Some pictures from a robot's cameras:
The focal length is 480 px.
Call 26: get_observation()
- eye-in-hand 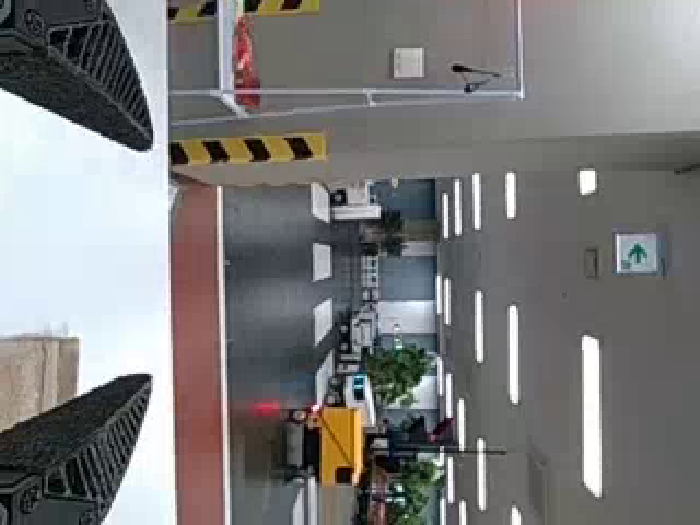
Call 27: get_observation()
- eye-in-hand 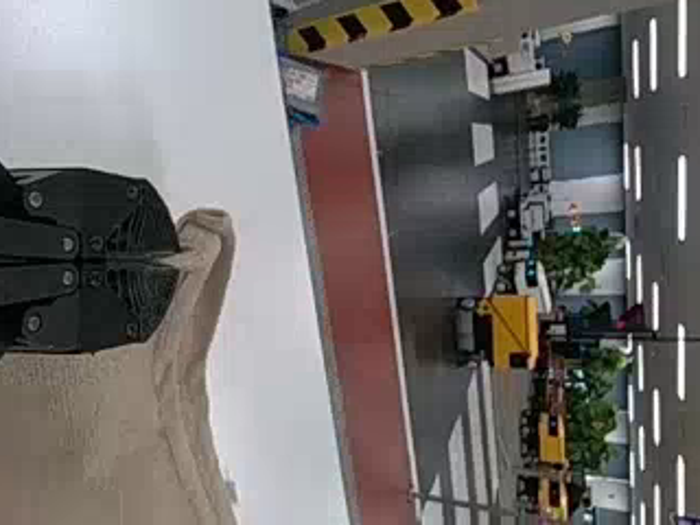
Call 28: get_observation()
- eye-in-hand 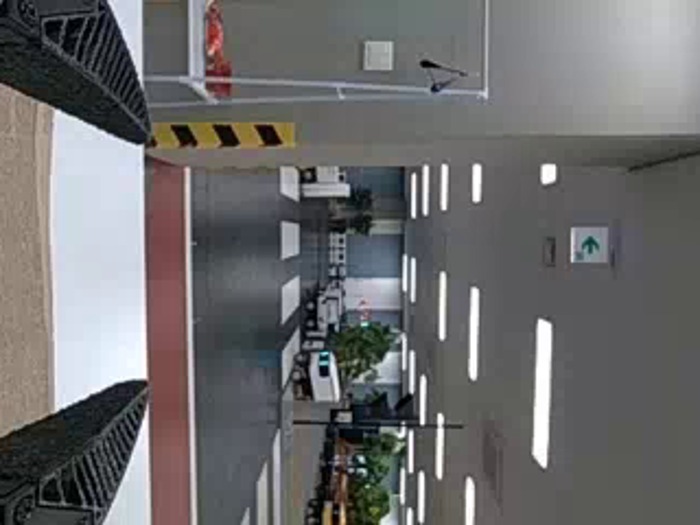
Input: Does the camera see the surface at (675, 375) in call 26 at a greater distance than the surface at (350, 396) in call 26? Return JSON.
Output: {"estimate": false}
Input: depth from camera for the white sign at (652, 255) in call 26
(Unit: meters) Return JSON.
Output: {"estimate_m": 2.80}
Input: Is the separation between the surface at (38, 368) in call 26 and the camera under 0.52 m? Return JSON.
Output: {"estimate": true}
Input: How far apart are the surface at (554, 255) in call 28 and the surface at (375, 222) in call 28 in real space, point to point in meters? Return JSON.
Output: {"estimate_m": 6.86}
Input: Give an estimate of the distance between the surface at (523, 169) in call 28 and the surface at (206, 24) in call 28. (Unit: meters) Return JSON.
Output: {"estimate_m": 3.63}
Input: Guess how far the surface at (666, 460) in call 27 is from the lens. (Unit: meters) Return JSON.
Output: {"estimate_m": 8.80}
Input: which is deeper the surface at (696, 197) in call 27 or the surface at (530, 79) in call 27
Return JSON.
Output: {"estimate": "surface at (530, 79) in call 27"}
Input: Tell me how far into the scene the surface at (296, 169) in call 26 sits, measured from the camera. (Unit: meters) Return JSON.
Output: {"estimate_m": 2.39}
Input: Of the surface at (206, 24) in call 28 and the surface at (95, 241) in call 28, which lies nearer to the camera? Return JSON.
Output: {"estimate": "surface at (95, 241) in call 28"}
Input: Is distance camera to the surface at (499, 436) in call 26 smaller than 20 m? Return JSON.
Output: {"estimate": true}
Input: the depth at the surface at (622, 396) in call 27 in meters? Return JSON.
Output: {"estimate_m": 12.74}
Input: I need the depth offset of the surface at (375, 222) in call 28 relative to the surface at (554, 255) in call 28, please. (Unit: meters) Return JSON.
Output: {"estimate_m": 6.72}
